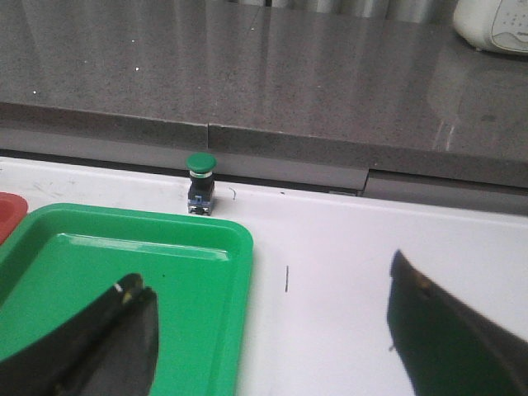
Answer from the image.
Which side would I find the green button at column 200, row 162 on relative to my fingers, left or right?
Left, no doubt.
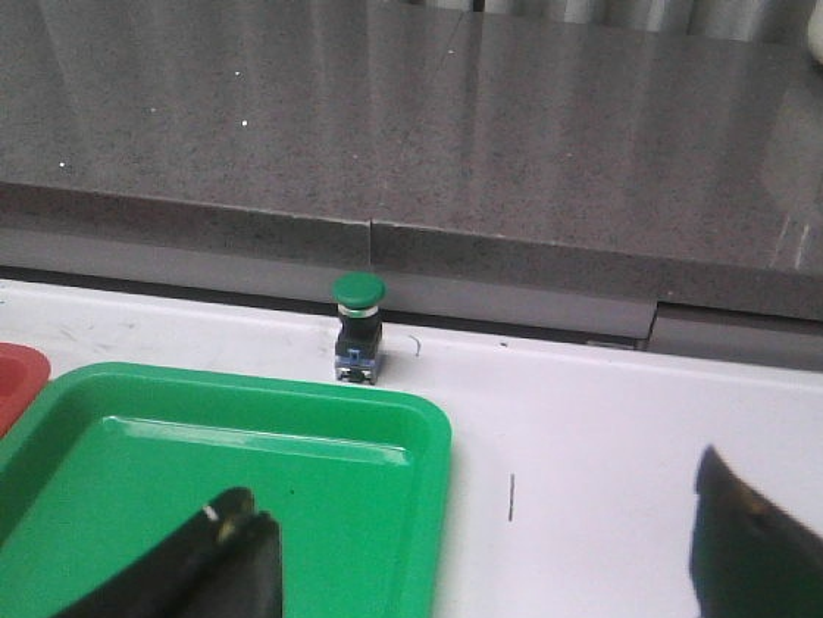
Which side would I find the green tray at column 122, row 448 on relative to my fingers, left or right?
Left, no doubt.
